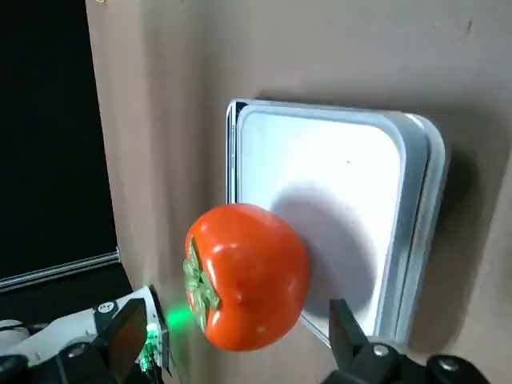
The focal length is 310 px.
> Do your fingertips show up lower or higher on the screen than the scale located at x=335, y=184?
The fingertips are lower in the picture.
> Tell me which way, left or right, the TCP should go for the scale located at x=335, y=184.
Right!
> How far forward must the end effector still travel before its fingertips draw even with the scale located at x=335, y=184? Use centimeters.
Something like 2.4 cm.
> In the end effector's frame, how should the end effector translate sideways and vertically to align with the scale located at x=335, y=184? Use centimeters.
Move the gripper 5.2 cm right and 5.7 cm up.
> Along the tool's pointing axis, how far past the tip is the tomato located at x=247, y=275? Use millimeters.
8 mm forward.
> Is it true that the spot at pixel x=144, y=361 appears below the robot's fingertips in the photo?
Yes.
